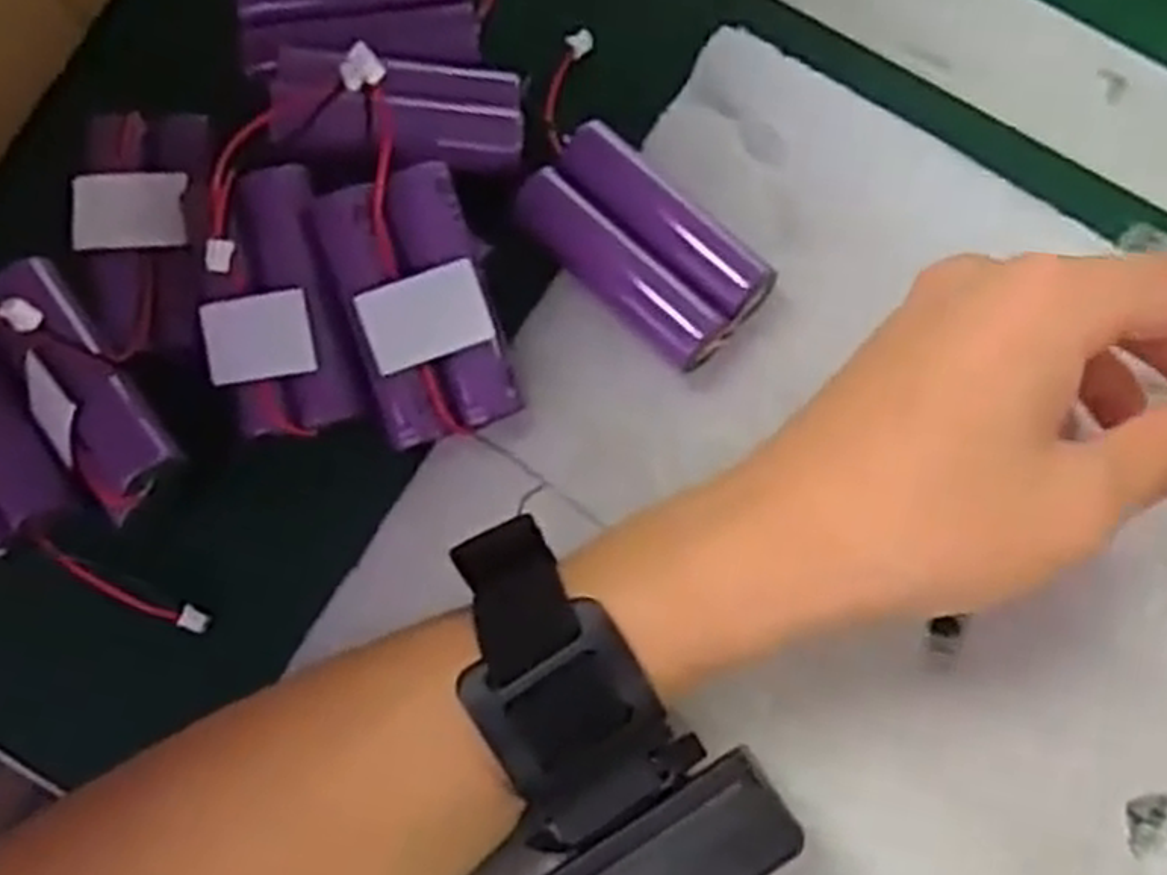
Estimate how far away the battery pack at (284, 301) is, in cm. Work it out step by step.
Edges: (240, 173), (305, 435)
Real size ~ 7.0 cm
Size in pixels = sqrt((305 - 240)**2 + (435 - 173)**2) = 270 px
Focal length ~ 1140 px
Distance = focal length * real size / size in pixels = 1140 * 7.0 / 270 = 29.6 cm
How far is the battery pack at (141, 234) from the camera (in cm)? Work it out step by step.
Edges: (146, 116), (129, 357)
Real size ~ 6.5 cm
Size in pixels = sqrt((146 - 129)**2 + (357 - 116)**2) = 242 px
Distance = focal length * real size / size in pixels = 1140 * 6.5 / 242 = 30.6 cm
